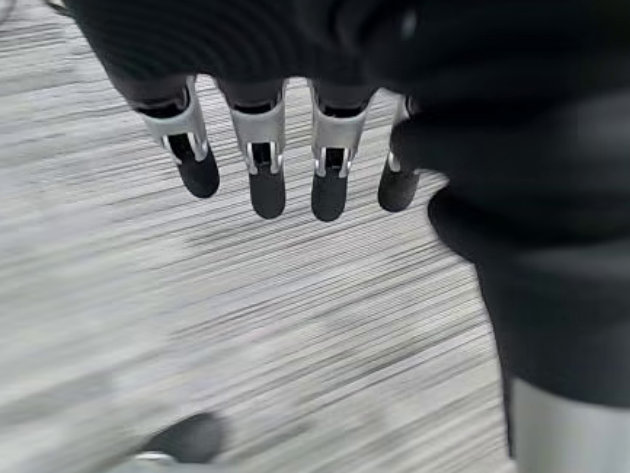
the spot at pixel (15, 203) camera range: 58 centimetres.
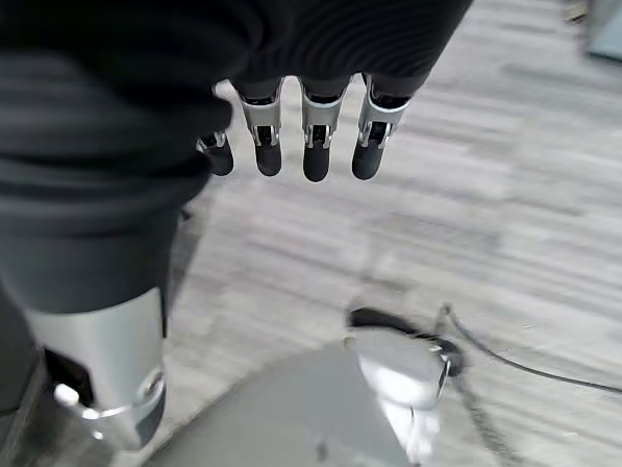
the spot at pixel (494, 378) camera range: 55 centimetres.
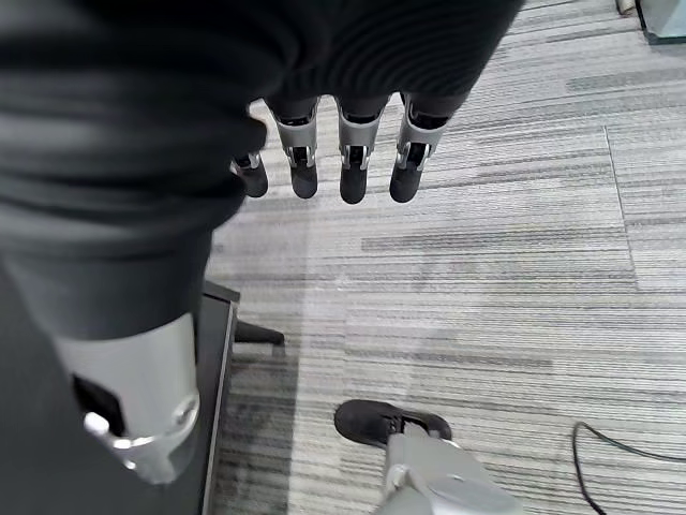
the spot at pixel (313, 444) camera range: 61 centimetres.
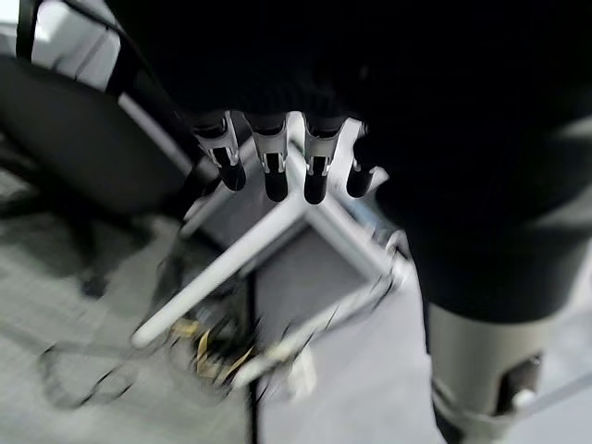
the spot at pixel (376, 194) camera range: 8 centimetres.
